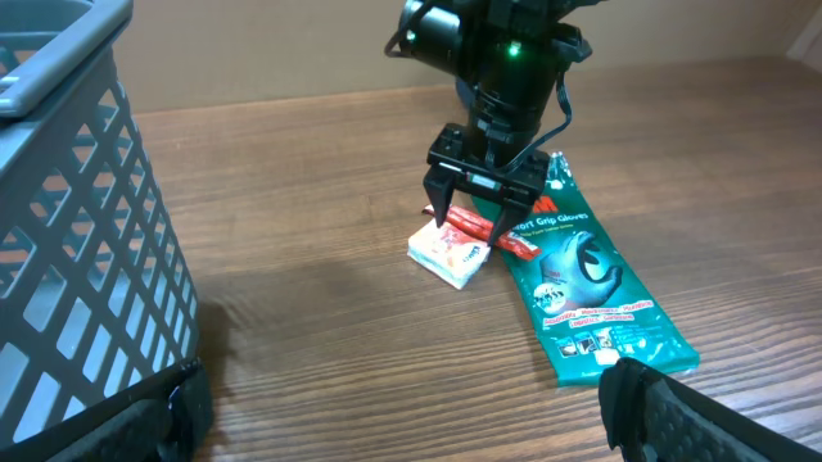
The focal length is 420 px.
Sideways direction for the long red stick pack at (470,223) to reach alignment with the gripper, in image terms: left.
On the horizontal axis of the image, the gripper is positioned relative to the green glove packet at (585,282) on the left.
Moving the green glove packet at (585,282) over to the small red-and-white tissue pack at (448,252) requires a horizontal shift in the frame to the left.
